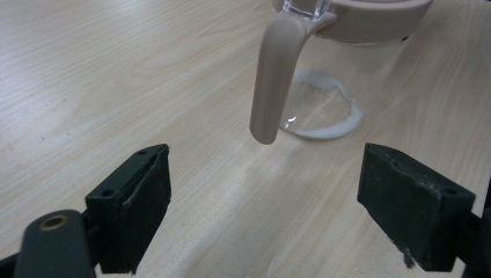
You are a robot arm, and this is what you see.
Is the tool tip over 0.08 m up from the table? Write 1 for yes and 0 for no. 0
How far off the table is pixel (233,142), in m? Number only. 0.000
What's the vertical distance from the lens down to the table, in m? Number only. 0.139
